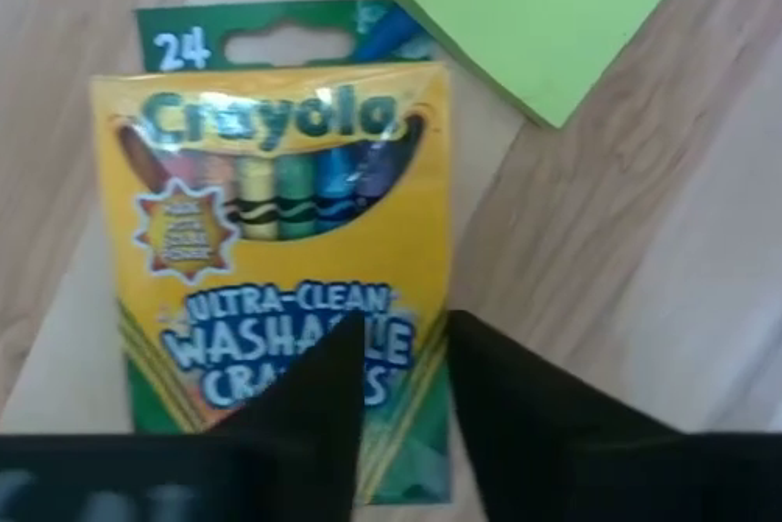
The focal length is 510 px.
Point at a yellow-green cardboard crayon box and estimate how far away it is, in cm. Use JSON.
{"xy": [270, 242], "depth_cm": 9.7}
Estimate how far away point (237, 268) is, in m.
0.10
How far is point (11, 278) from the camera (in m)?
0.13
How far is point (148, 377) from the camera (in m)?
0.10
